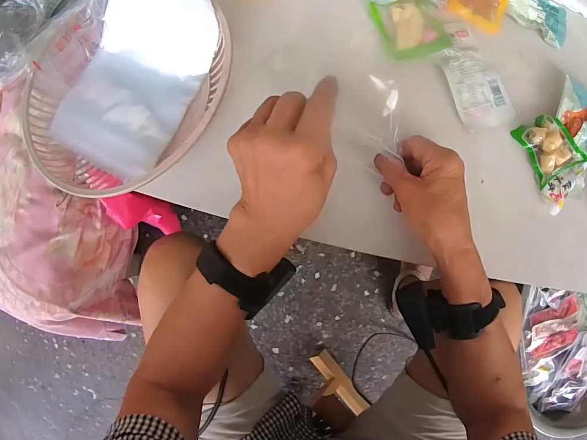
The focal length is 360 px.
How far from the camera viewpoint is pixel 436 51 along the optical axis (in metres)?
0.37

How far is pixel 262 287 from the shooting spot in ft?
0.99

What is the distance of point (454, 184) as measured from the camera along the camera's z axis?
28.5cm

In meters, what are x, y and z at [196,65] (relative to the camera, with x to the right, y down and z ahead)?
(-0.108, -0.162, 0.354)

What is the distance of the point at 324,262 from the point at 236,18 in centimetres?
56.8

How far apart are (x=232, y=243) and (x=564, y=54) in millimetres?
511

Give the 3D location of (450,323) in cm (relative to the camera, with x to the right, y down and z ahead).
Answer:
(14.5, 10.1, 30.9)

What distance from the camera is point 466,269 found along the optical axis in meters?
0.28

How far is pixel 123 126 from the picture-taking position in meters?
0.34

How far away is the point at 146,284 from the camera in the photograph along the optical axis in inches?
13.52

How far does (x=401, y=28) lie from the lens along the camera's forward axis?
14.54 inches

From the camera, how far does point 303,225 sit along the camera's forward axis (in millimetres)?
275

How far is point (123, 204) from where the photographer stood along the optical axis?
359mm

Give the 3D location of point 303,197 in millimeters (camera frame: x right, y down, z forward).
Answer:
(7, -16, 252)

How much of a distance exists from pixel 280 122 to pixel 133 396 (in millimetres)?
263

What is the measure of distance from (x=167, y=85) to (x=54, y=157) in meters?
0.21

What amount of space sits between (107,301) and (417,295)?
46.7 cm
